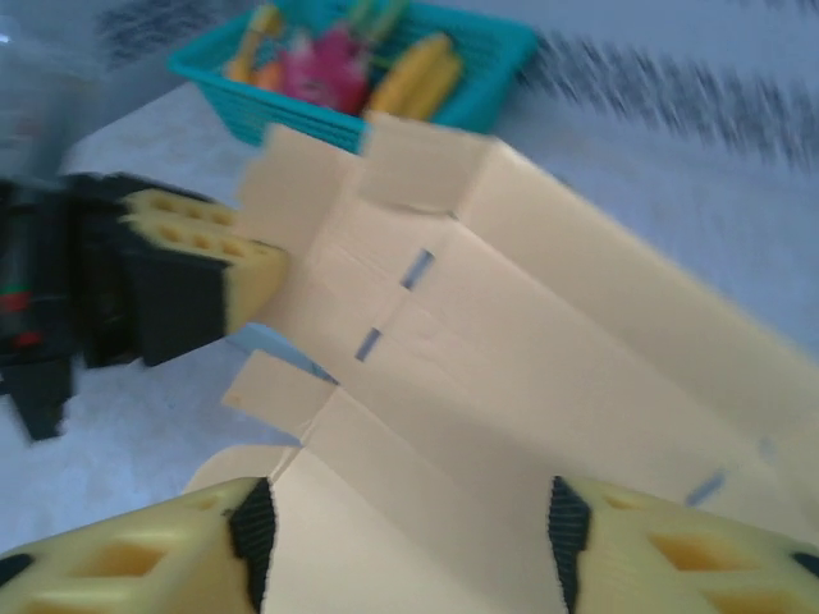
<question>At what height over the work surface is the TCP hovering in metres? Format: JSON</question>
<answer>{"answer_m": 0.251}</answer>
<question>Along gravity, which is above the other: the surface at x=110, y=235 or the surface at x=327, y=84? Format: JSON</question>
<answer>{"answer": "surface at x=110, y=235"}</answer>
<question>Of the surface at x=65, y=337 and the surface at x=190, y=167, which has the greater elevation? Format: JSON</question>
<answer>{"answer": "surface at x=65, y=337"}</answer>
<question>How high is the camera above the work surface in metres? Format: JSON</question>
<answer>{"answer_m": 0.346}</answer>
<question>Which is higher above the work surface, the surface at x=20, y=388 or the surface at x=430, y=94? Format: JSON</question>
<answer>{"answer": "surface at x=20, y=388"}</answer>
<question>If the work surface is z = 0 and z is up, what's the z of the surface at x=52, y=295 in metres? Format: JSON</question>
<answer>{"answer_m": 0.244}</answer>
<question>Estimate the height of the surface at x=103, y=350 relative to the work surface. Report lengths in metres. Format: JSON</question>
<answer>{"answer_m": 0.191}</answer>
